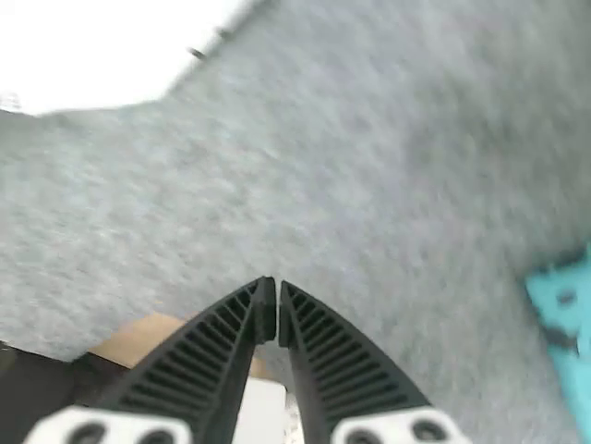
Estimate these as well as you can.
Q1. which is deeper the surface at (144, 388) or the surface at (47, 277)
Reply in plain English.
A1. Ranking the surface at (144, 388) and the surface at (47, 277) by depth, the farther comes out as the surface at (47, 277).

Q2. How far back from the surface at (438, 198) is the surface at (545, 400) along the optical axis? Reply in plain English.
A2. The surface at (545, 400) is more remote from the camera than the surface at (438, 198) by 5.7 centimeters.

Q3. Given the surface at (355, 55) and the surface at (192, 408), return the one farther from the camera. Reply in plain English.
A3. From the camera's viewpoint, the farther of the surface at (355, 55) and the surface at (192, 408) is the surface at (355, 55).

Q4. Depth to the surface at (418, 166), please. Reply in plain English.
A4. In camera coordinates, the surface at (418, 166) has a depth of 20.9 centimeters.

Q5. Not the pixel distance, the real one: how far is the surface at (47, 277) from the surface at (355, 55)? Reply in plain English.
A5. Between the surface at (47, 277) and the surface at (355, 55), the distance is 20.4 centimeters.

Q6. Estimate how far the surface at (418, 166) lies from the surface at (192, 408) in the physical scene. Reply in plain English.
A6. The surface at (192, 408) and the surface at (418, 166) are 16.3 centimeters apart.

